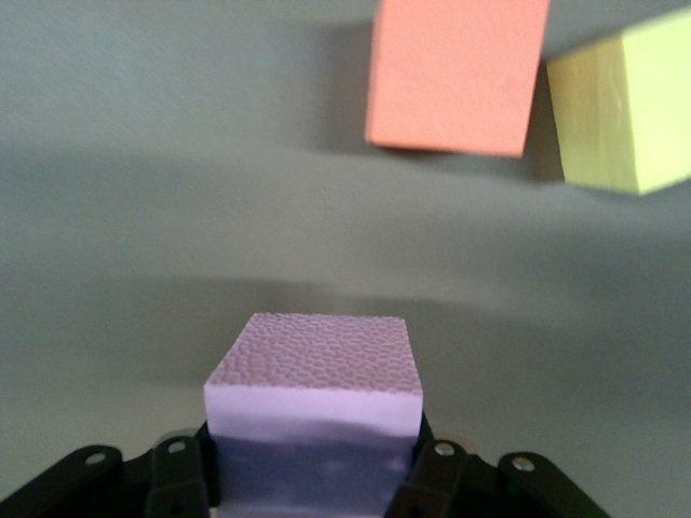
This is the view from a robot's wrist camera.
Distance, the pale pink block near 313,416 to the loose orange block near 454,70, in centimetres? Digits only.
12.8
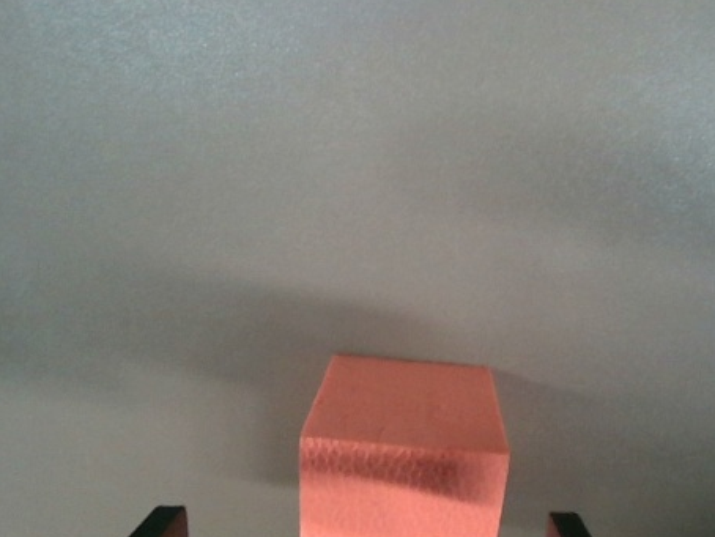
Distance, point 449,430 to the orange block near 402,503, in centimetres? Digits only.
2.5
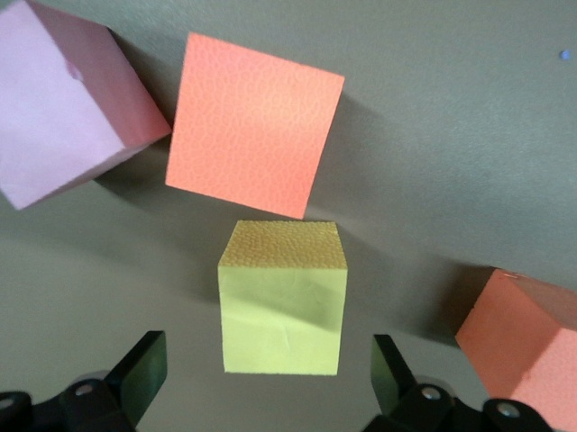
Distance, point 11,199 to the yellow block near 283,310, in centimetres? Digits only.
13.0
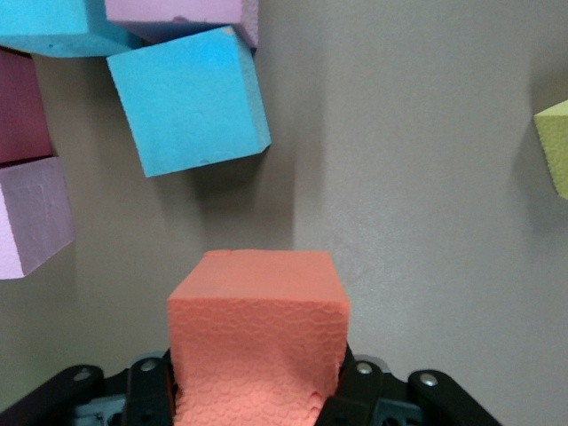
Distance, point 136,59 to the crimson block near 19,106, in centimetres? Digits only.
9.3
